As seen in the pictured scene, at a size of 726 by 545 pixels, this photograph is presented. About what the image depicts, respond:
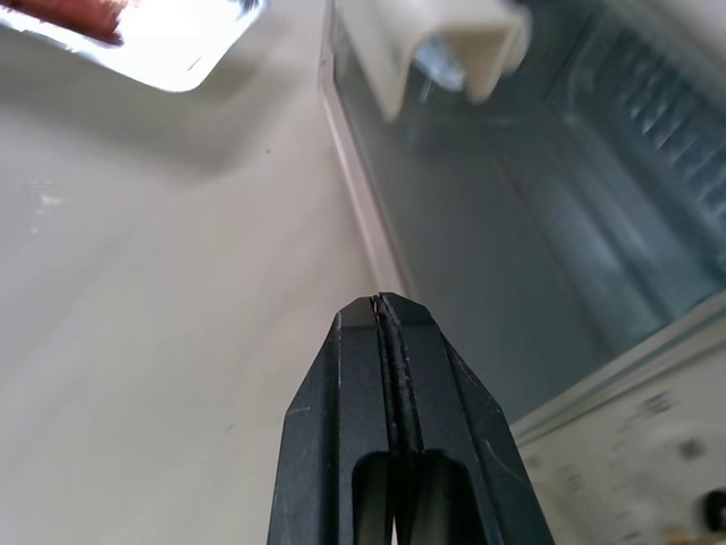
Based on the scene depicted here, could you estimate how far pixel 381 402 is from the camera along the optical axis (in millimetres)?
64

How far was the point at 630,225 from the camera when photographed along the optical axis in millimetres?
276

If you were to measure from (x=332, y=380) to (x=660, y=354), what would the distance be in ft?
0.347

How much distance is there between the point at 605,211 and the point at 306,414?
28.3 centimetres

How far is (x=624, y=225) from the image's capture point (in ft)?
0.910

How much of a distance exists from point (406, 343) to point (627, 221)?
263 millimetres

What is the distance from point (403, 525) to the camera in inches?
2.59

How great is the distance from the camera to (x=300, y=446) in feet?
0.202

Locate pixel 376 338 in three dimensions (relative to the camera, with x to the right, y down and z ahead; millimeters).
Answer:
(3, 11, 75)

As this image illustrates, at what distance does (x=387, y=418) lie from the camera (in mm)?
64

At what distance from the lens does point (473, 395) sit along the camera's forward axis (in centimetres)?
6.8

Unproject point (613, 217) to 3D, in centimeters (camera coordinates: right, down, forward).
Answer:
(16.3, -3.5, 28.2)

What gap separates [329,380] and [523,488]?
1.20 inches

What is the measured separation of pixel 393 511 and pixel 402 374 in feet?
0.064

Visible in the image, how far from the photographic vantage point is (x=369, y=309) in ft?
0.283

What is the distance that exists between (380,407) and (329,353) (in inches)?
0.61

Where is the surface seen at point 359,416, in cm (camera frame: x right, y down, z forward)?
(0.0, 2.0, 6.2)

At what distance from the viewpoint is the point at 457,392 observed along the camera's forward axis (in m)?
0.067
